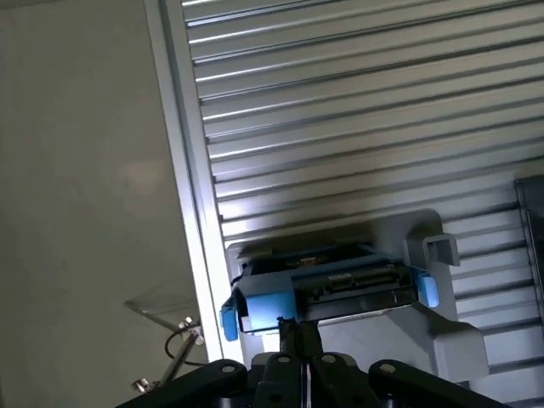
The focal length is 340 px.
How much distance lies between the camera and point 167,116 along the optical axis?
0.336 metres

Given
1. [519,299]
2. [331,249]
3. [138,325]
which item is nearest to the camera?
[331,249]

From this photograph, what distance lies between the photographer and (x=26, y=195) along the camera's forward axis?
3.948 feet

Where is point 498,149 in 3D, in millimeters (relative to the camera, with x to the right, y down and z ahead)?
(229, -59, 333)

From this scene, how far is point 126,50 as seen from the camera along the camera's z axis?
1.196 meters

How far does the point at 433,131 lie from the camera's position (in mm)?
334

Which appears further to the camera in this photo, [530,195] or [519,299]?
[519,299]

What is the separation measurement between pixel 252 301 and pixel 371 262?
0.265ft

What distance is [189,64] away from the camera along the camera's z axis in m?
0.337

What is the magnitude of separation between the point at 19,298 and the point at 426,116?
56.98 inches

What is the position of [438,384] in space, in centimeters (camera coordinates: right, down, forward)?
(4.6, 4.9, 9.1)

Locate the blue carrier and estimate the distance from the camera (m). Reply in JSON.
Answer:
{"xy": [268, 308], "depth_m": 0.176}

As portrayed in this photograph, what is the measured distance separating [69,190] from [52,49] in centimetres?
51.8

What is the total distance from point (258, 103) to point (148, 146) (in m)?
0.963

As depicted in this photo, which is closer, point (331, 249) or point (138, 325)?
point (331, 249)

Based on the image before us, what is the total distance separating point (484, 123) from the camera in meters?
0.334

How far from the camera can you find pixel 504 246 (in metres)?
0.333

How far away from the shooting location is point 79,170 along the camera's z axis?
47.13 inches
